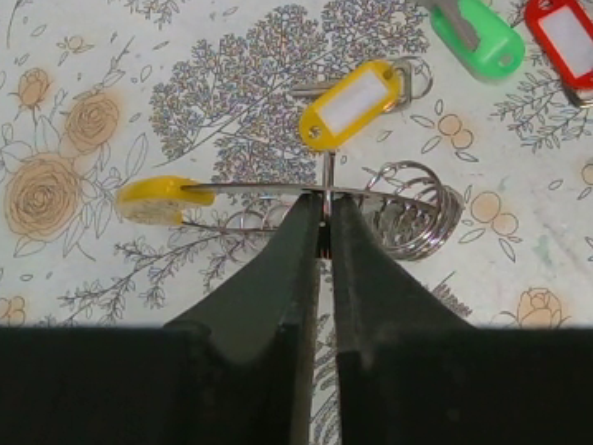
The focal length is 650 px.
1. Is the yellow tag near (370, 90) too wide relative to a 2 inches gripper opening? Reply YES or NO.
NO
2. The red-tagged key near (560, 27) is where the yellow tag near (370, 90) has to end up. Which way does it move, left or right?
right
